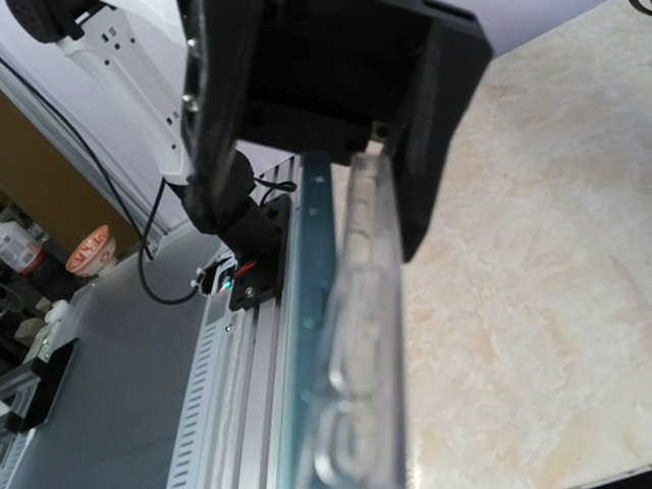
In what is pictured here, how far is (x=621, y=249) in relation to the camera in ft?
1.161

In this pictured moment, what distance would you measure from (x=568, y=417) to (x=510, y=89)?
0.428m

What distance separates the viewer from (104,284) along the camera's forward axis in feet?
2.974

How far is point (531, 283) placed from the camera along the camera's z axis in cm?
38.4

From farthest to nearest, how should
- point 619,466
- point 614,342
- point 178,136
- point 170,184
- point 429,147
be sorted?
point 170,184, point 178,136, point 614,342, point 619,466, point 429,147

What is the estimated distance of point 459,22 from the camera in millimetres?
157

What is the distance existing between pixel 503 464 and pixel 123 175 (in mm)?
743

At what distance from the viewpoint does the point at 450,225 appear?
1.597 ft

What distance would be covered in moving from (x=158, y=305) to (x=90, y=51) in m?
0.387

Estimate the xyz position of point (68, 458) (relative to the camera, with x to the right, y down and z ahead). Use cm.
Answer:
(-31.0, 26.3, 57.5)

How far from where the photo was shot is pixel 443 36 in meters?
0.148

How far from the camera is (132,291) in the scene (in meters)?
0.805

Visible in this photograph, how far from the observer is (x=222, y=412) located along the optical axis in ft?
1.575

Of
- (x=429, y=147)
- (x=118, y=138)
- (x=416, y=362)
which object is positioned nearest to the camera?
(x=429, y=147)

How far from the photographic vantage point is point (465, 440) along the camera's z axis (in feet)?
1.069

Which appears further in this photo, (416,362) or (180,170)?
(180,170)

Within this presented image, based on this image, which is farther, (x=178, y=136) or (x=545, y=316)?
(x=178, y=136)

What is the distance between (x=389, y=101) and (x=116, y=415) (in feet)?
1.790

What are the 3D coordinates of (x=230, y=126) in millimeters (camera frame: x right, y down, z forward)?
(-23, -30, 128)

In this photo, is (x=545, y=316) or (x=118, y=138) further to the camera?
(x=118, y=138)

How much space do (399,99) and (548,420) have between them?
0.232m

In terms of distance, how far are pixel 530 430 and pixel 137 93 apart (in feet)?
1.452

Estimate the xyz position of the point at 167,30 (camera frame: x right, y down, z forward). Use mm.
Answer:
(-101, -141, 320)
